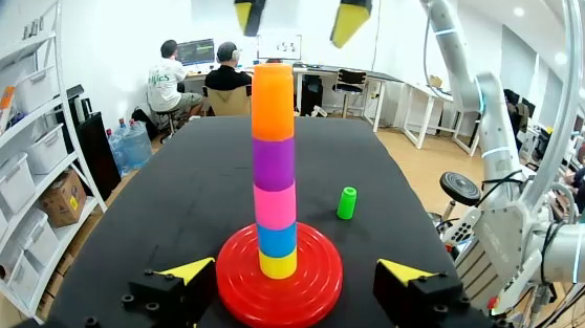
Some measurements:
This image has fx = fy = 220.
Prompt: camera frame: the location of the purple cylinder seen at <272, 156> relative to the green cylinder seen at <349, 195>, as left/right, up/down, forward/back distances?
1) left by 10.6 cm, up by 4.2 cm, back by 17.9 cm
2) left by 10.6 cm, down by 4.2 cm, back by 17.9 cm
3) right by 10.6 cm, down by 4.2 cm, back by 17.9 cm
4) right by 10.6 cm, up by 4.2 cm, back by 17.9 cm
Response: 1

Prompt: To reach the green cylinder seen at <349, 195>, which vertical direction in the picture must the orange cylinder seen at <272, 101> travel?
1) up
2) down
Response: 2

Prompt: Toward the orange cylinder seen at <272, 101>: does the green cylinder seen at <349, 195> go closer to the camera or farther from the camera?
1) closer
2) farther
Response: 1

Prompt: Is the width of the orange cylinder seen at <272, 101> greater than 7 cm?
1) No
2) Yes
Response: 1

